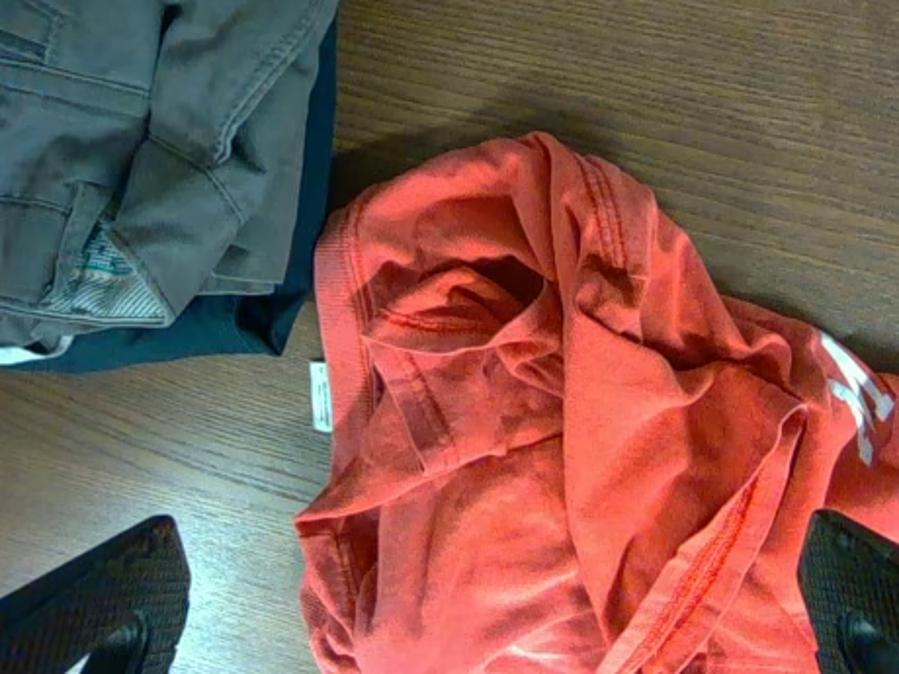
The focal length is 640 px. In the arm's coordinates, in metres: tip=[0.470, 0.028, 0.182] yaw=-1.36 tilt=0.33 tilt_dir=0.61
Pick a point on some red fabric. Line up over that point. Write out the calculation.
Red fabric: pixel (606, 426)
Going straight down, the gripper lands at: (551, 348)
Gap right in the image ≈ 0.023 m
Gap up in the image ≈ -0.027 m
Image right, in the arm's axes = (cos(yaw), sin(yaw)) = (cos(-1.36), sin(-1.36)) = (0.209, -0.978)
Image up, in the arm's axes = (-sin(yaw), cos(yaw)) = (0.978, 0.209)
Move = gap right * image right + gap up * image up = 0.023 * (0.209, -0.978) + (-0.027) * (0.978, 0.209) = (-0.022, -0.028) m
New position = tip + move = (0.470, 0.028) + (-0.022, -0.028) = (0.448, 0.000) m
Length of the move = sqrt((-0.022)^2 + (-0.028)^2) = 0.036 m
Lined up before the move (within 0.02 m)? 0.036 >= 0.02, so no
